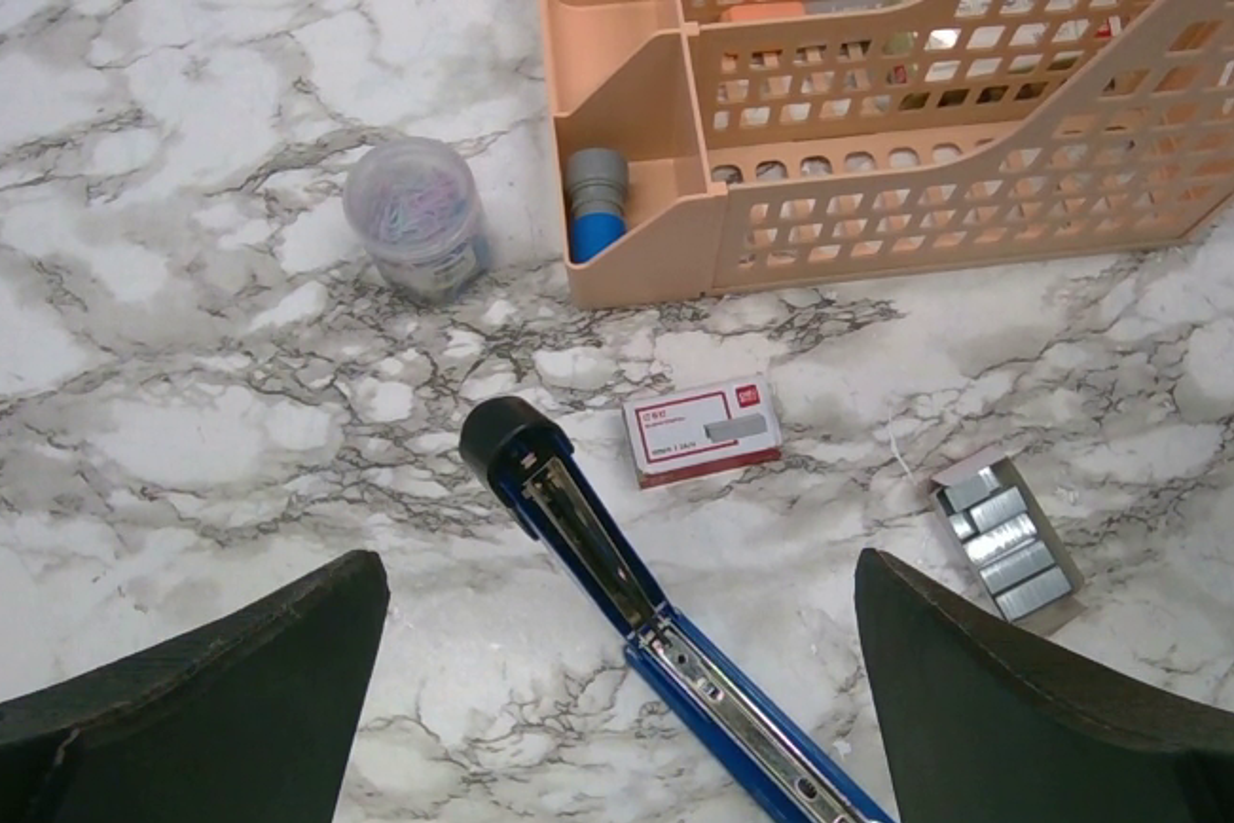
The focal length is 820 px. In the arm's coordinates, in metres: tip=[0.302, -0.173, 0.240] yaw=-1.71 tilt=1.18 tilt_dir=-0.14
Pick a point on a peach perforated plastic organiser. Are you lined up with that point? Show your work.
Peach perforated plastic organiser: pixel (925, 133)
Where the gripper would land if it went straight down: (625, 662)
Error right in the image ≈ 0.156 m
Error up in the image ≈ 0.272 m
Image right, in the arm's axes = (cos(yaw), sin(yaw)) = (cos(-1.71), sin(-1.71)) = (-0.139, -0.990)
Image up, in the arm's axes = (-sin(yaw), cos(yaw)) = (0.990, -0.139)
Move = error right · image right + error up · image up = 0.156 · (-0.139, -0.990) + 0.272 · (0.990, -0.139) = (0.248, -0.192) m
New position = tip + move = (0.302, -0.173) + (0.248, -0.192) = (0.550, -0.365) m
Length of the move = √(0.248² + (-0.192)²) = 0.314 m
Lined up (within 0.02 m)? 0.314 ≥ 0.02, so no
